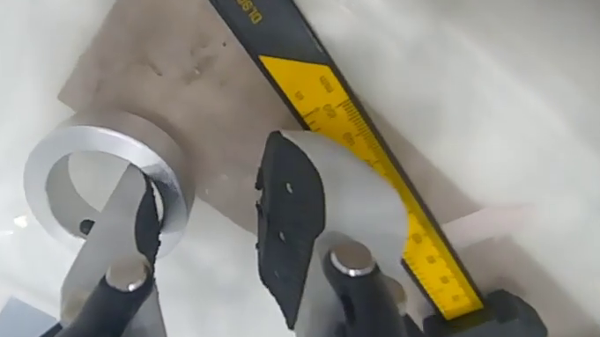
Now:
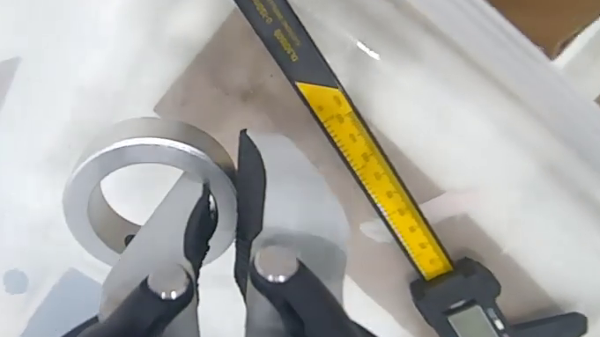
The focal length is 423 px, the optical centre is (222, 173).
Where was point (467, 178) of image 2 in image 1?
[514, 188]
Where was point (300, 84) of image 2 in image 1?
[266, 60]
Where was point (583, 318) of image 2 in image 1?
out of view
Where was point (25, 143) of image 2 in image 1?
out of view
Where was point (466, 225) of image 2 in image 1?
[506, 249]
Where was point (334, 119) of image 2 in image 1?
[321, 112]
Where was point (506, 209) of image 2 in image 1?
[564, 228]
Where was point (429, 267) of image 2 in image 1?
[451, 305]
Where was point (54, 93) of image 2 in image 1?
out of view
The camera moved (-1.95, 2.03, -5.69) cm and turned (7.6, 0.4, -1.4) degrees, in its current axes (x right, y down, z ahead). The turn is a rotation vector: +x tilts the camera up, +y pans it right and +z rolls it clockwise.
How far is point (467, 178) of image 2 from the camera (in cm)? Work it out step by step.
Match in image 1: (514, 188)
Lens distortion: too large to triangulate
Depth by eye ≈ 17.6 cm
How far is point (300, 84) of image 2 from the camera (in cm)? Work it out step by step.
Match in image 1: (266, 60)
Lens distortion: small
Corrected for the turn = (266, 60) rotated by (-7.6, -0.4, 1.4) degrees = (264, 119)
Disparity in x = 264 - 300 = -36 px
Pixels from centre = 264 - 222 = 42 px
Depth = (focal length · move right - pixels from centre · move ahead) / disparity = (423 · (-1.95) - 42 · (-5.69)) / (-36) = (-824.85 - (-238.98)) / (-36) = -585.87 / (-36) = 16.3 cm
